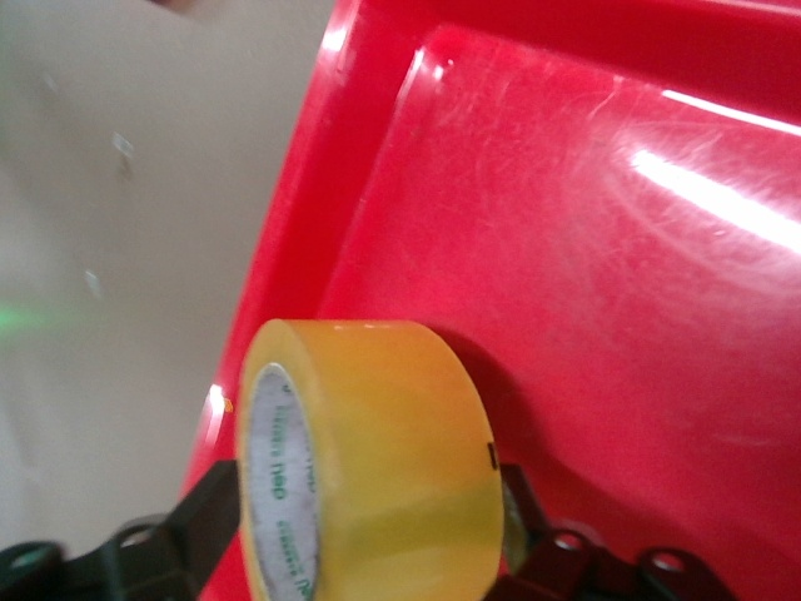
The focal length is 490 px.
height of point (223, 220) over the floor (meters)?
0.000 metres.
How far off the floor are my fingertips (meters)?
0.042 metres.
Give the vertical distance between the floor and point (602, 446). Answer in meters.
0.000 metres.
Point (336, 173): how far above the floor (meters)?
0.017 metres.
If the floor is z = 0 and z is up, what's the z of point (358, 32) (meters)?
0.028 metres.
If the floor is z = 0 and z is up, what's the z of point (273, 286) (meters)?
0.026 metres.
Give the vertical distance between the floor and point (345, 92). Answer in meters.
0.025 metres.
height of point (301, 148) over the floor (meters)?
0.032 metres.
